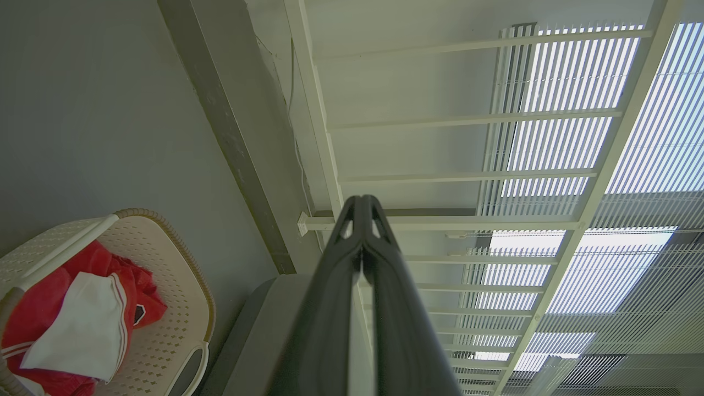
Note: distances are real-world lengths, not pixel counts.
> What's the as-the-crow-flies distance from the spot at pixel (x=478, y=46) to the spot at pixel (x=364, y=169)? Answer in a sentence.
I'd say 0.621 m.
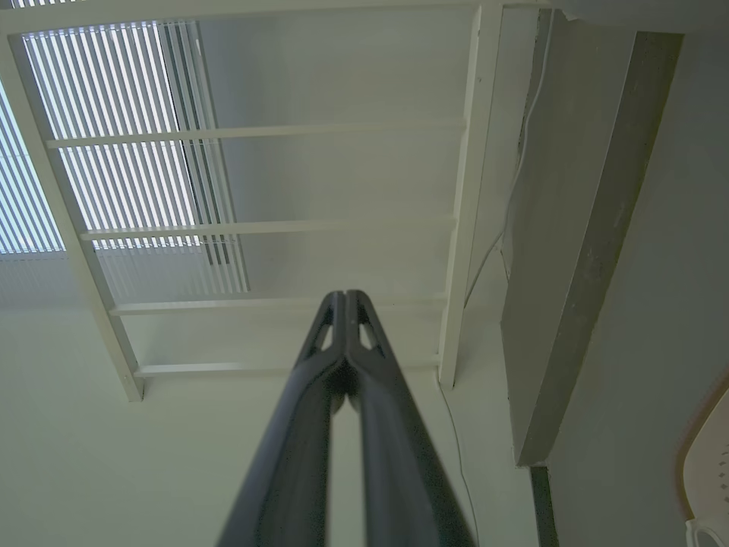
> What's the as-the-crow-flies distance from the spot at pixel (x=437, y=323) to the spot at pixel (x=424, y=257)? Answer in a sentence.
I'd say 0.183 m.
